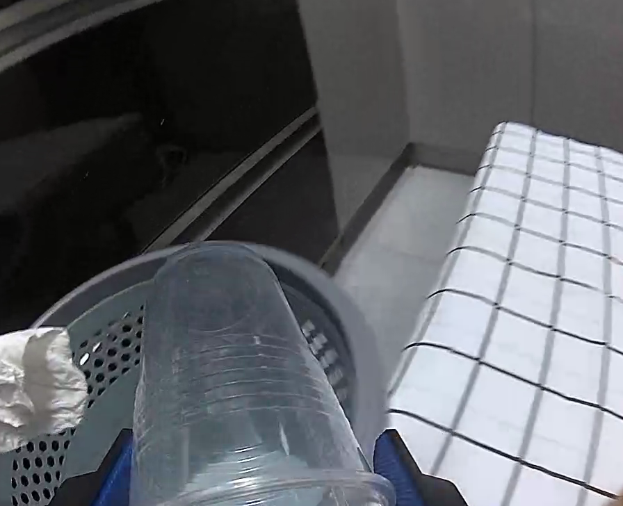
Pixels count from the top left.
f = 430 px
Q1. Work out how far pixel (282, 175) is from the camera's viewpoint.
A1. ~66.1 cm

Q2. What's the depth to pixel (150, 420)?
A2. ~9.5 cm

Q3. How far is pixel (33, 368) from where the picture was taken?
A3. ~16.0 cm

Q4. What distance is there between pixel (33, 368) and pixel (67, 307)?
A4. ~13.4 cm

Q5. Who's closer to the camera, pixel (68, 372) or pixel (67, 307)?
A5. pixel (68, 372)

Q6. Where along the depth axis is pixel (65, 253), counting from the camera?
A6. ~35.3 cm

